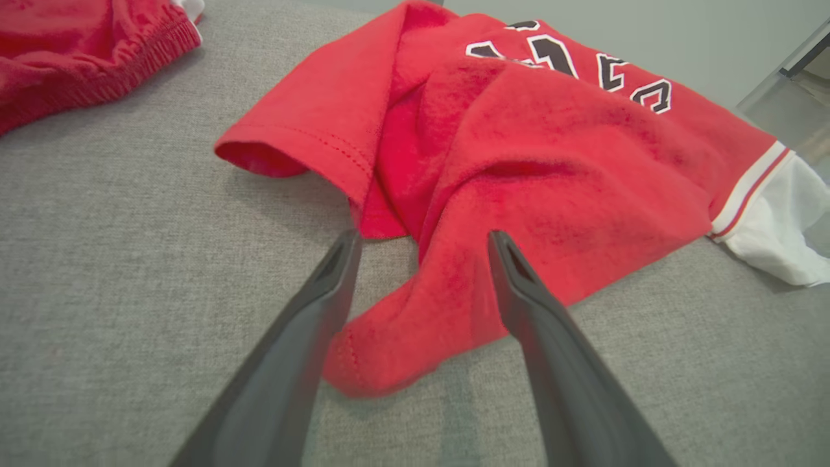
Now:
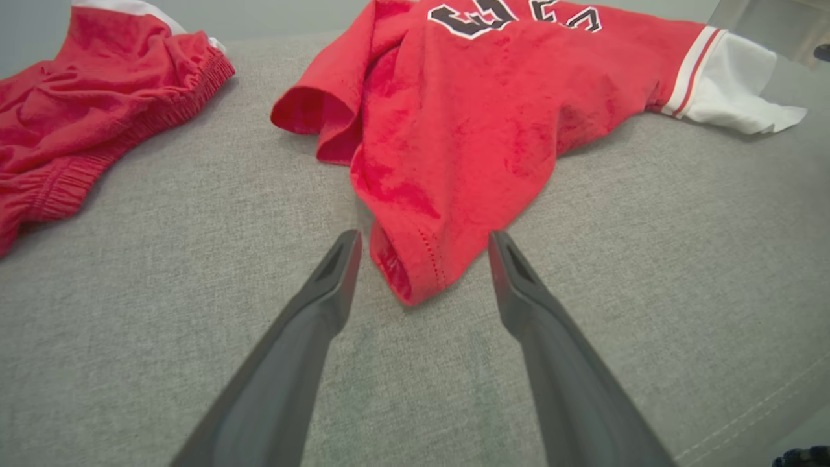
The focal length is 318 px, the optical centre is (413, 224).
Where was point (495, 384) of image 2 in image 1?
out of view
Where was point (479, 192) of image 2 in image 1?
[466, 335]
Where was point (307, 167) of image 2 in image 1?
[245, 222]
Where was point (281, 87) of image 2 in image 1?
[254, 81]
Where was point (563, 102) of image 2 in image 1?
[607, 228]
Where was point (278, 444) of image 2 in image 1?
on the gripper
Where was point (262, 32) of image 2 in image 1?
out of view
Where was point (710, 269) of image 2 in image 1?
out of view
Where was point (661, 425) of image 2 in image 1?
out of view
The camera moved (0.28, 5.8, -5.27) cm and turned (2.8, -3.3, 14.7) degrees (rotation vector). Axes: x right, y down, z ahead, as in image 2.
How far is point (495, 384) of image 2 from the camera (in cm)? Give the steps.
Same point in image 1: out of view, so can't triangulate
Estimated depth ≈ 13.3 cm
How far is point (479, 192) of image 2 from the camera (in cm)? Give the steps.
Same point in image 1: (466, 335)
Lens distortion: small
Without the rotation = (466, 335) rotated by (-2.8, 3.3, -14.7) degrees = (515, 334)
Disparity in y = 334 - 192 = 142 px
Pixels from centre = 334 - 224 = 110 px
Depth = (focal length × move down - pixels from centre × move ahead) / disparity = (318 × 5.8 - 110 × (-5.27)) / 142 = (1844.4 - (-579.7)) / 142 = 2424.1 / 142 = 17.1 cm
